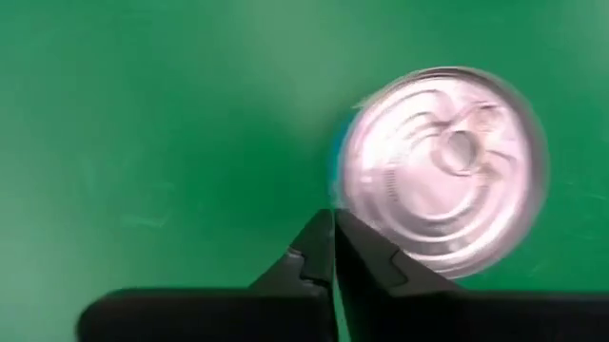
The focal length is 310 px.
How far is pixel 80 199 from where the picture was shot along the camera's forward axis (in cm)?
14.7

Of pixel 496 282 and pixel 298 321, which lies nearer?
pixel 298 321

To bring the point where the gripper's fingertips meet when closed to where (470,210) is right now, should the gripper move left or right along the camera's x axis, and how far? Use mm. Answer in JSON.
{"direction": "right", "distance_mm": 73}

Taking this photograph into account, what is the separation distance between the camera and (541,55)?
160 mm

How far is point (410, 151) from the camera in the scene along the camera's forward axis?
149mm

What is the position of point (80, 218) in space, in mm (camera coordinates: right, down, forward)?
(-107, 23, 148)

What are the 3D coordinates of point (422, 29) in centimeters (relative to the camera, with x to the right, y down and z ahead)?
(5.8, -7.0, 15.3)

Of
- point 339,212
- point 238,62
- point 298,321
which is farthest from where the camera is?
point 238,62

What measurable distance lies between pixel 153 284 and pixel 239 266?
0.140 ft

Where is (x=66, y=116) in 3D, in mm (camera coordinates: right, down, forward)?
(-110, -25, 143)

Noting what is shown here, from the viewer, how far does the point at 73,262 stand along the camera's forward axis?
0.490ft

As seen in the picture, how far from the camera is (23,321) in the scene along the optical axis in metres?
0.150

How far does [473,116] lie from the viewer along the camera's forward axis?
0.150m

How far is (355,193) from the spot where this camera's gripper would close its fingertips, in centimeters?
4.4

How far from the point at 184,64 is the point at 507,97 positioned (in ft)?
0.521

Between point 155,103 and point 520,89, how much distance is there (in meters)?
0.184

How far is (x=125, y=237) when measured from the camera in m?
0.150

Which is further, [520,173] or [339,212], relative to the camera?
[520,173]

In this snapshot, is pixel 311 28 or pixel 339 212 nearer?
pixel 339 212

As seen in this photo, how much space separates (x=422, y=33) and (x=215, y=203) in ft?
0.434

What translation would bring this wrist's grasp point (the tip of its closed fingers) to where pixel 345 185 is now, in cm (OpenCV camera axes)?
(1.0, -1.1, 4.3)

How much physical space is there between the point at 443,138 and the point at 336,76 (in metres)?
0.060

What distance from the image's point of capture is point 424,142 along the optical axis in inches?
5.86

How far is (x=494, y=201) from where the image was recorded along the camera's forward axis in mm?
159

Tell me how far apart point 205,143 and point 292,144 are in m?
0.042

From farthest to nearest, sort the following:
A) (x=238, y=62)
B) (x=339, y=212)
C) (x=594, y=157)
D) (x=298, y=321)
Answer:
1. (x=594, y=157)
2. (x=238, y=62)
3. (x=339, y=212)
4. (x=298, y=321)

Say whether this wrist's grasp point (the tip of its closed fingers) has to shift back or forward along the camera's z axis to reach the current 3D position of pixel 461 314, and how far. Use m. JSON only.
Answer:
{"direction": "back", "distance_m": 0.072}
